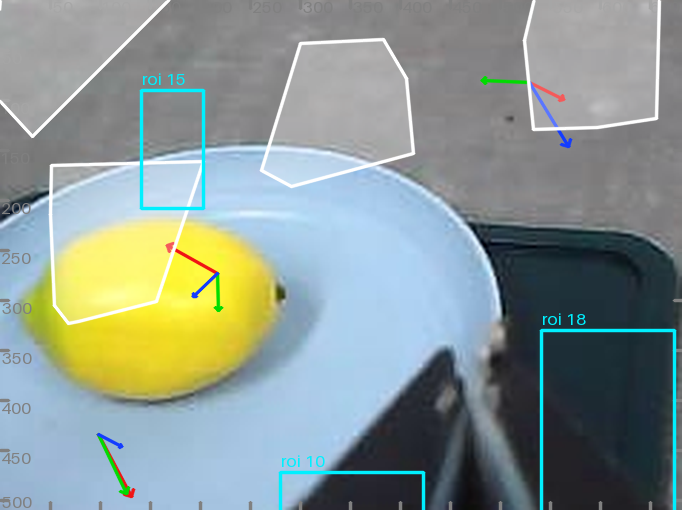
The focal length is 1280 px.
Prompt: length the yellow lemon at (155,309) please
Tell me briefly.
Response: About 3.1 inches.

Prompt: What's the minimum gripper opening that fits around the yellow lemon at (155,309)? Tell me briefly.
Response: It's about 2.2 inches across.

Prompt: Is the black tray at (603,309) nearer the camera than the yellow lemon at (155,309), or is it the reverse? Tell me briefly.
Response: The yellow lemon is in front.

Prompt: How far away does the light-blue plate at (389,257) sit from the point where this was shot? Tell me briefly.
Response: About 18.2 inches.

